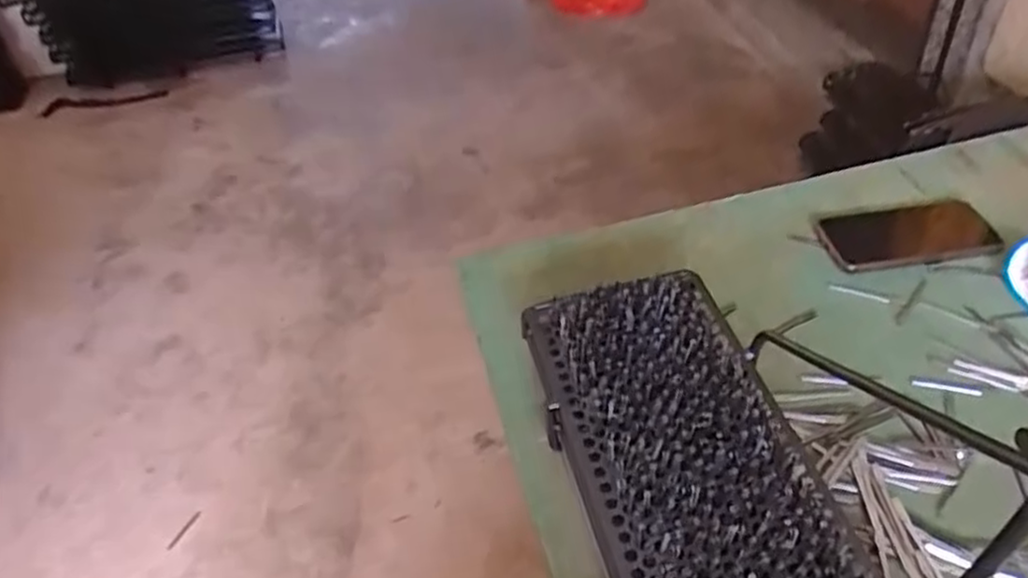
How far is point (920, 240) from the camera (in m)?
0.696
